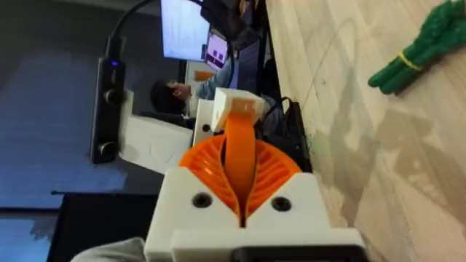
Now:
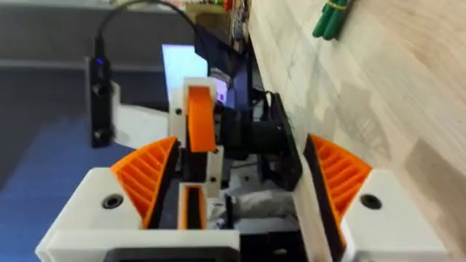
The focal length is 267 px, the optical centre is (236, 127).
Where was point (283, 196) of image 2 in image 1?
hidden
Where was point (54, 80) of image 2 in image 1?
[32, 9]
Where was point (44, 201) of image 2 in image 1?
[26, 143]
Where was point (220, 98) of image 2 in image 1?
[219, 59]
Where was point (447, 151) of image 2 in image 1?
out of view
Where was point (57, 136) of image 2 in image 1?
[39, 75]
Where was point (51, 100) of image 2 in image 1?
[30, 32]
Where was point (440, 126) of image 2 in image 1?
out of view
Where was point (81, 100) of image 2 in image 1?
[64, 37]
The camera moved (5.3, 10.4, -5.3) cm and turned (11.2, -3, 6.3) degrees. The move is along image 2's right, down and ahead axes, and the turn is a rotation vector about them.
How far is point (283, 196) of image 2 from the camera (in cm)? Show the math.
In image 1: hidden, so can't triangulate
Estimated depth ≈ 144.0 cm
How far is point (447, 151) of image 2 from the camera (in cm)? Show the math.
In image 1: out of view, so can't triangulate
Estimated depth ≈ 17.9 cm
